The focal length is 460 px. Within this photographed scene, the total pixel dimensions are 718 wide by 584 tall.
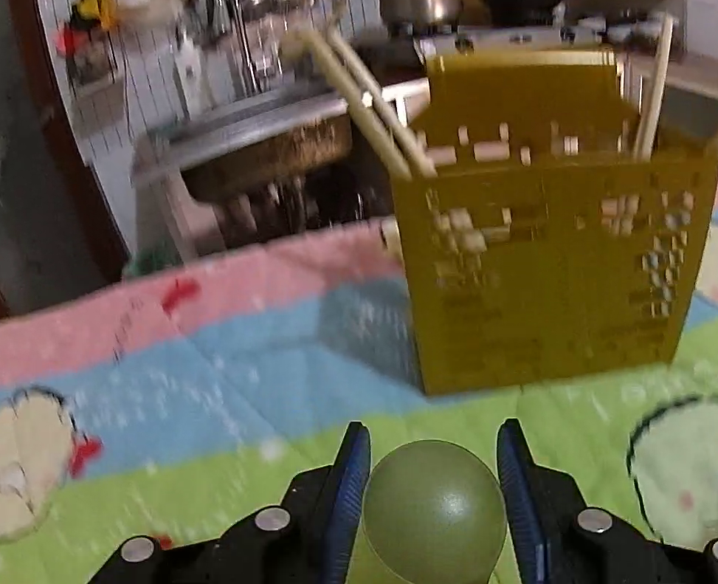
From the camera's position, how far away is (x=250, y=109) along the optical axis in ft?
3.648

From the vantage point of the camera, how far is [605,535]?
0.061 meters

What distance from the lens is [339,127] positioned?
107.5 cm

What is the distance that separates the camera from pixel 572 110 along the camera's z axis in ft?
0.715

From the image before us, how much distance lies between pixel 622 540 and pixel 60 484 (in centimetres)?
31.5

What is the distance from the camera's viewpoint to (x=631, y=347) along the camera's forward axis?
0.709ft

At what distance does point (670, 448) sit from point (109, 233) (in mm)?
1611

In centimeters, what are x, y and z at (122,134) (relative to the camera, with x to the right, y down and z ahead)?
(-77.6, -50.6, 126.7)

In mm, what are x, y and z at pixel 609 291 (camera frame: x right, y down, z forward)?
(120, -2, 197)

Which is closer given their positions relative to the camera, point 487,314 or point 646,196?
point 646,196

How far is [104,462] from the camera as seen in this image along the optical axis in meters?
0.246

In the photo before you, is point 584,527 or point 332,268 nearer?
point 584,527

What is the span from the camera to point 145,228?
1.448m

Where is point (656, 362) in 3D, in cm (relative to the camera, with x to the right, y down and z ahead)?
(17.0, 3.9, 22.0)

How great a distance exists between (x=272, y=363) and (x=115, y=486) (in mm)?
130

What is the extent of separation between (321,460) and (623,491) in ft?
0.488

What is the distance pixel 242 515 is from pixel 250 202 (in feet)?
4.502

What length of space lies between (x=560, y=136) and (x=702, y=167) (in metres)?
0.088

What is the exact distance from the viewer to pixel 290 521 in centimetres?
7.5

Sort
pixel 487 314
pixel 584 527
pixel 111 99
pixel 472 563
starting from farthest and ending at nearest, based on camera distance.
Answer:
1. pixel 111 99
2. pixel 487 314
3. pixel 472 563
4. pixel 584 527

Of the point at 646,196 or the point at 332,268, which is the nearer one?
the point at 646,196

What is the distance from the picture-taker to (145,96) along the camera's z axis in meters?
1.244

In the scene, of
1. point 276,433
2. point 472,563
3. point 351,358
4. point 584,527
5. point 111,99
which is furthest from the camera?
point 111,99
